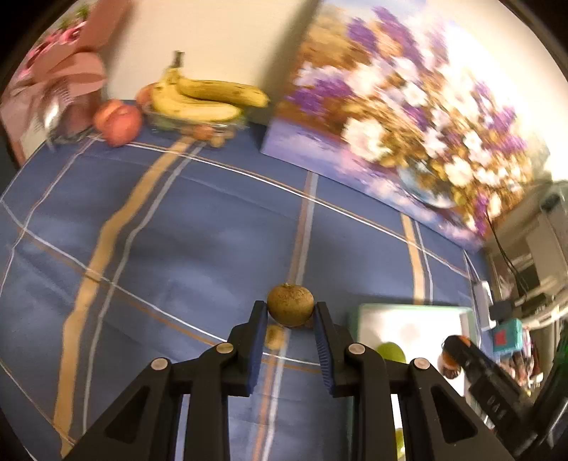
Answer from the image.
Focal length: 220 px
Prompt: What depth does the camera see the small brownish fruit at (275, 336) at?
[A] 0.417 meters
[B] 0.089 meters
[C] 0.041 meters
[D] 0.193 meters
Response: [D]

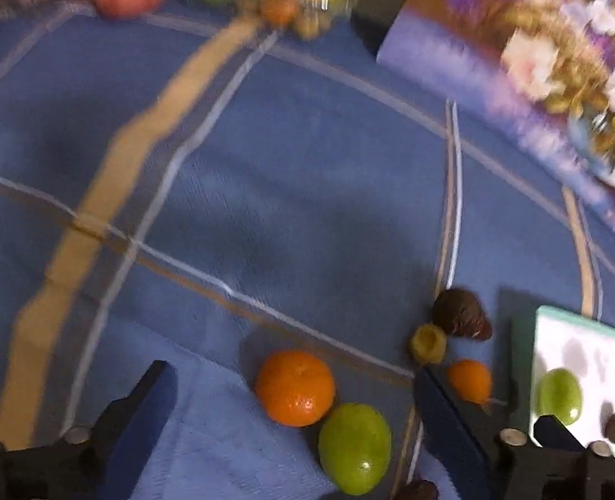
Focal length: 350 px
Prompt: What depth does the camera see the green fruit at (354, 448) at?
[A] 0.618 meters
[B] 0.140 meters
[C] 1.301 meters
[D] 0.294 meters
Response: [B]

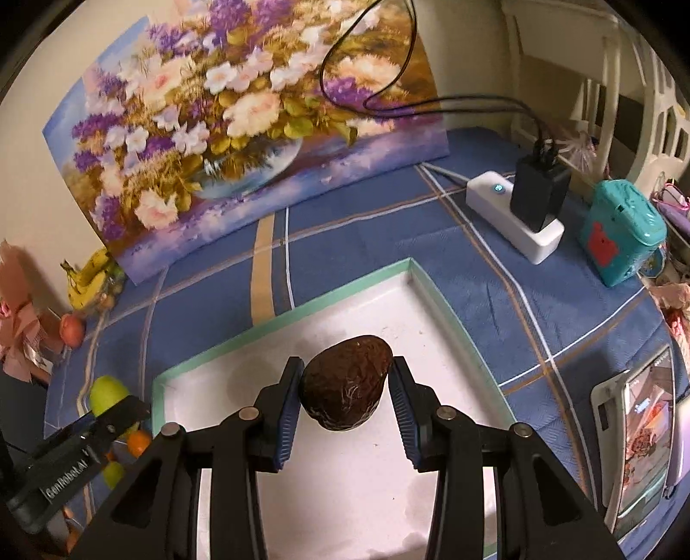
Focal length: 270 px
Prompt: What depth does the camera see the spot at pixel (539, 150) at?
[A] 0.140 meters
[B] 0.246 meters
[C] 0.432 meters
Response: [A]

